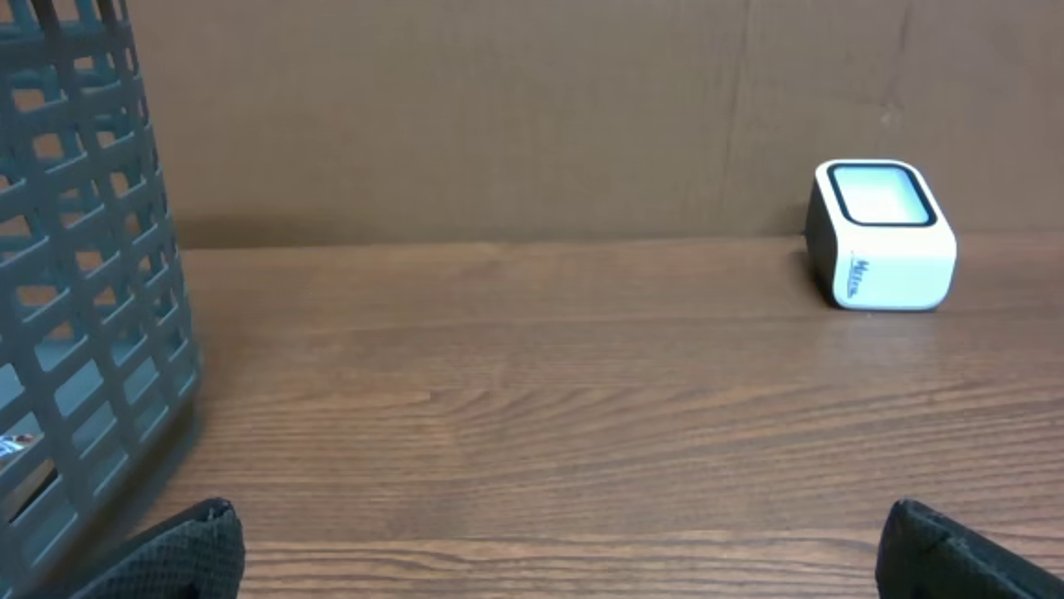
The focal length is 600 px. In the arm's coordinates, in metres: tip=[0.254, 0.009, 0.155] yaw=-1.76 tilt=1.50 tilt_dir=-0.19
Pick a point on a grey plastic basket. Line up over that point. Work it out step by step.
Grey plastic basket: at (76, 355)
Going straight down, the gripper lands: below the picture
Offset right in the picture ≈ -0.217 m
Offset up in the picture ≈ 0.160 m
Picture right, in the arm's axes = (cos(yaw), sin(yaw)) = (cos(-1.76), sin(-1.76)) = (-0.188, -0.982)
Picture up, in the arm's axes = (-sin(yaw), cos(yaw)) = (0.982, -0.188)
Move = offset right × picture right + offset up × picture up = -0.217 × (-0.188, -0.982) + 0.160 × (0.982, -0.188) = (0.198, 0.183) m
New position = tip + move = (0.254, 0.009) + (0.198, 0.183) = (0.452, 0.192) m
Length of the move = √(0.198² + 0.183²) = 0.270 m
Lined up before the move (within 0.02 m)? 0.270 ≥ 0.02, so no
